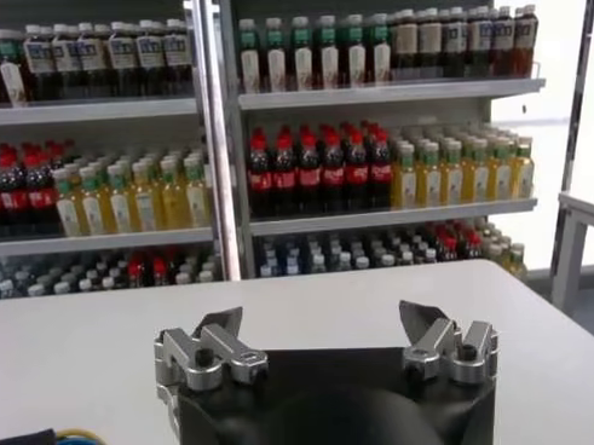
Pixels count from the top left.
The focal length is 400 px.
Give me the direct distance from the surface at 459,230 to the surface at 588,41.
A. 332 millimeters B. 1190 millimeters C. 628 millimeters

C.

Which one is less deep in the scene, the surface at 459,230 or the surface at 588,41?
A. the surface at 459,230 B. the surface at 588,41

B.

Please compute the straight-line distance between the surface at 563,113 and the surface at 84,18.
A. 943 millimeters B. 1842 millimeters C. 3600 millimeters

B.

What distance is there between the surface at 10,363 and the surface at 482,171?
A. 1176 millimeters B. 2306 millimeters

A.

What's the camera-distance offset of the surface at 482,171 beyond the surface at 502,304?
A. 1369 millimeters B. 644 millimeters

B.

The surface at 563,113 and the surface at 84,18: which one is nearer to the camera?
A. the surface at 84,18 B. the surface at 563,113

A.

depth from camera for the surface at 10,363
A. 486 millimeters B. 284 millimeters

A.

